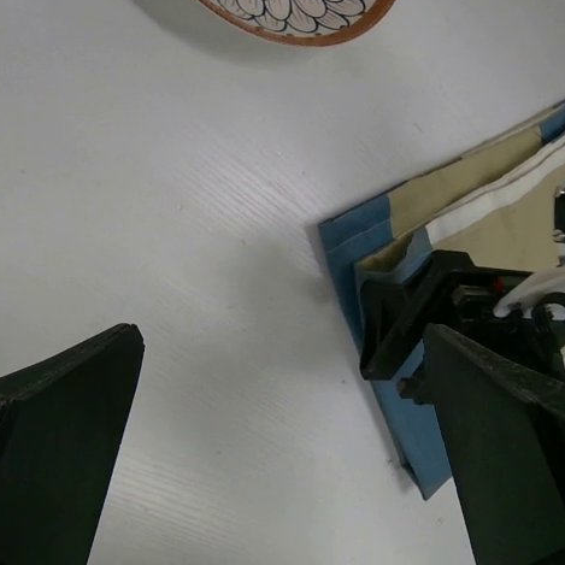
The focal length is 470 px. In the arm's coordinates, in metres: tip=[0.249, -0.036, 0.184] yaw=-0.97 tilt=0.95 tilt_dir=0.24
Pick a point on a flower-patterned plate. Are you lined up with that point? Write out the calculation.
Flower-patterned plate: pixel (292, 16)
Spot straight below the gripper: (170, 301)
Error right in the picture ≈ 0.079 m
Error up in the picture ≈ 0.192 m
Picture right, in the arm's axes = (cos(yaw), sin(yaw)) = (cos(-0.97), sin(-0.97)) = (0.565, -0.825)
Picture up, in the arm's axes = (-sin(yaw), cos(yaw)) = (0.825, 0.565)
Move = error right × picture right + error up × picture up = 0.079 × (0.565, -0.825) + 0.192 × (0.825, 0.565) = (0.203, 0.043) m
Goal = tip + move = (0.249, -0.036) + (0.203, 0.043) = (0.452, 0.007) m
Length of the move = √(0.203² + 0.043²) = 0.208 m
Lined up (within 0.02 m)? 0.208 ≥ 0.02, so no
